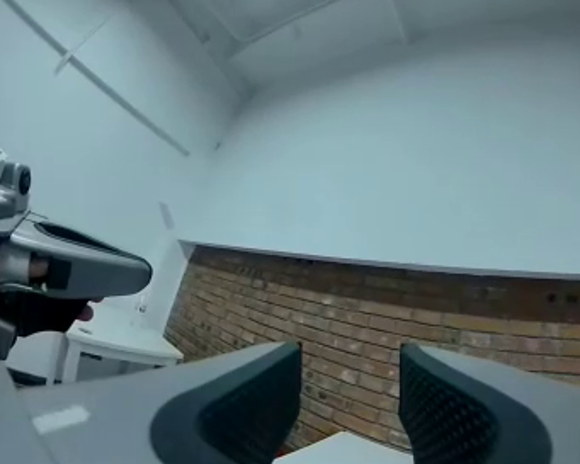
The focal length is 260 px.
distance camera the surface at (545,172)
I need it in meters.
0.622 meters
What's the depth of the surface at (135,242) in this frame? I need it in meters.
1.944 meters
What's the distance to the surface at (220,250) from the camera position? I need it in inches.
75.3 inches
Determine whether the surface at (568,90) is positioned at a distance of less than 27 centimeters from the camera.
no
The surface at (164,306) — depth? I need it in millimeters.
2030 millimeters
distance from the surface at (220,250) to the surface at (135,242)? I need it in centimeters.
69.5 centimeters
